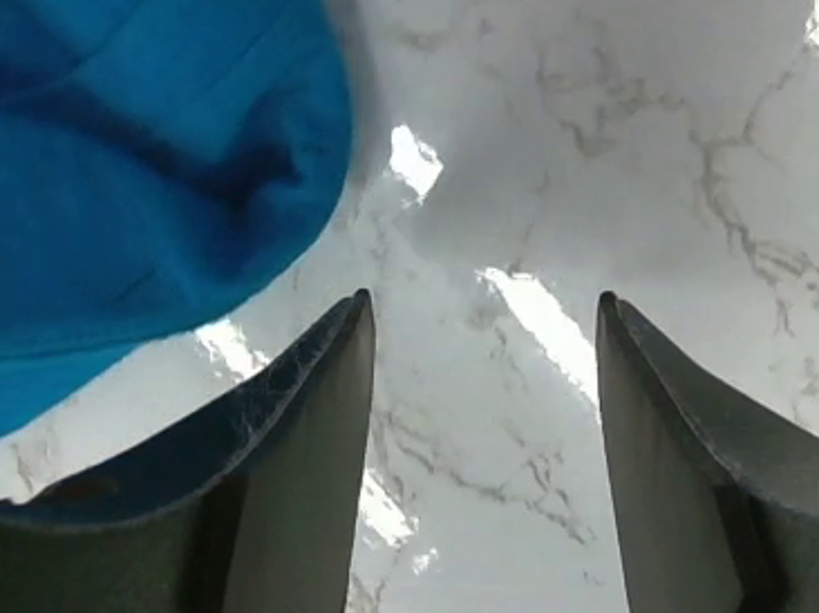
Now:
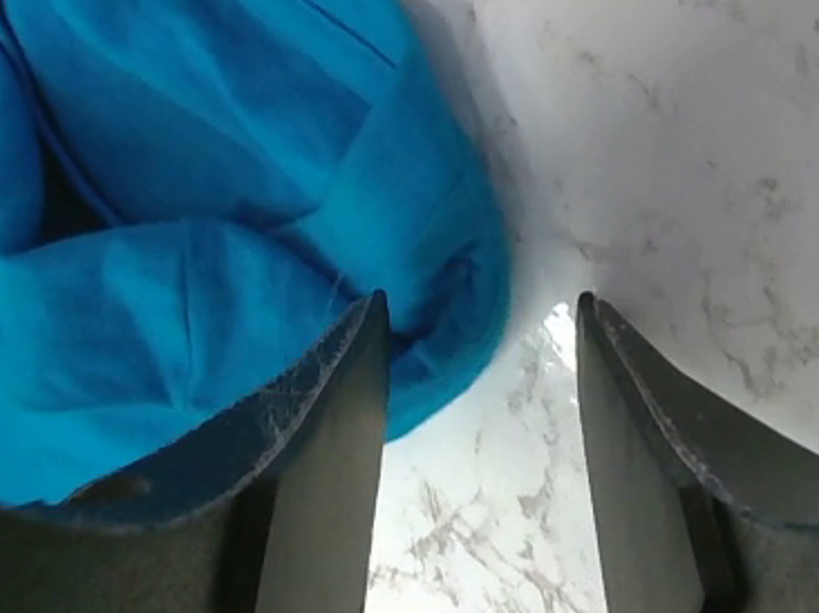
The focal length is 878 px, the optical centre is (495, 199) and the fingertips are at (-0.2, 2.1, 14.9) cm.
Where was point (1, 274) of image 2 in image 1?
out of view
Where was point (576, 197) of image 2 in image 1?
out of view
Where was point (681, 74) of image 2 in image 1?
out of view
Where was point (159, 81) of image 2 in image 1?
out of view
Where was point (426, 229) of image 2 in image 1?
[249, 54]
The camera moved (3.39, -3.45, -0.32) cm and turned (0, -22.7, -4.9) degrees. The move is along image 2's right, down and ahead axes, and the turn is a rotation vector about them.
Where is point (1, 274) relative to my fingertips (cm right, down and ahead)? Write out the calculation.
In image 1: out of view, so can't triangulate
Depth: about 21.3 cm
Right of the camera = (x - centre x) * depth / focal length = (1 - 495) * 21.3 / 878 = -12.0 cm
Down from the camera = (y - centre y) * depth / focal length = (274 - 199) * 21.3 / 878 = 1.8 cm
From the fingertips = (right, down, depth) - fingertips = (-12.0, 1.8, 21.3) - (-0.2, 2.1, 14.9) = (-11.8, -0.3, 6.4) cm
If I closed now, would that point be between the fingertips? no
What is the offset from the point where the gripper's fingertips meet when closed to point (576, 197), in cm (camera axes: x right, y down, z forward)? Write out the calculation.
In image 1: out of view, so can't triangulate
Depth: about 14.7 cm
Right of the camera = (x - centre x) * depth / focal length = (576 - 495) * 14.7 / 878 = 1.4 cm
Down from the camera = (y - centre y) * depth / focal length = (197 - 199) * 14.7 / 878 = 0.0 cm
From the fingertips = (right, down, depth) - fingertips = (1.4, 0.0, 14.7) - (-0.2, 2.1, 14.9) = (1.6, -2.1, -0.2) cm
If I closed now, would that point be between the fingertips? maybe
